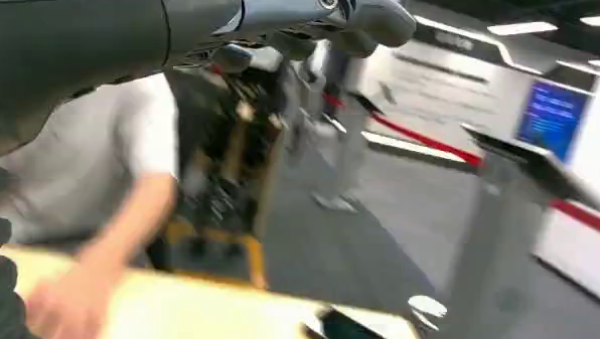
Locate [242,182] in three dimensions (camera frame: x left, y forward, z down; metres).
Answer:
(0.310, 2.349, 0.068)

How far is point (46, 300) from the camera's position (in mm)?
442

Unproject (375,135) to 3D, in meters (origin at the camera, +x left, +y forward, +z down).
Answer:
(-0.995, 5.803, -0.459)

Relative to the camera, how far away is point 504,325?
4.757ft

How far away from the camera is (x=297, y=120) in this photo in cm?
224.6

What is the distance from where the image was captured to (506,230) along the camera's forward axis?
137.8 centimetres

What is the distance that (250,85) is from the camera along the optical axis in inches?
84.43

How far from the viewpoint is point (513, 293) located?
1427mm

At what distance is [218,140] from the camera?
2.27m

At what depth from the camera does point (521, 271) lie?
1.41 m

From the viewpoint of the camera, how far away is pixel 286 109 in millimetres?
2196
